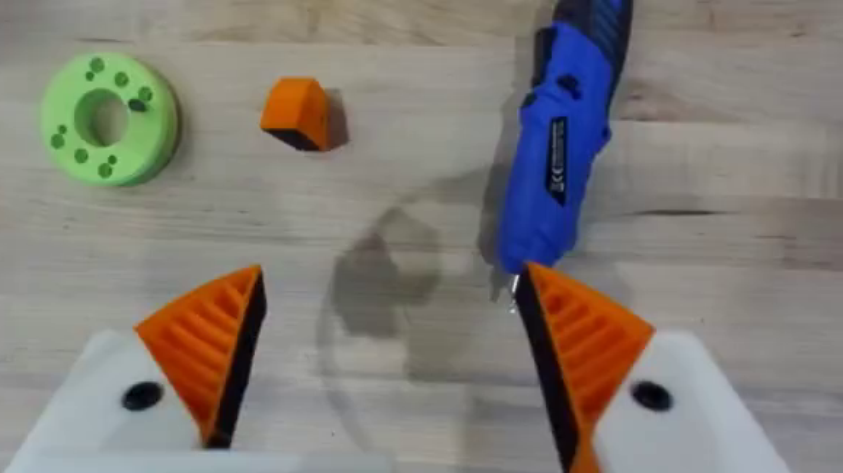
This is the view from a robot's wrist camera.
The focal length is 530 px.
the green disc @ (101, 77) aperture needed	89 millimetres
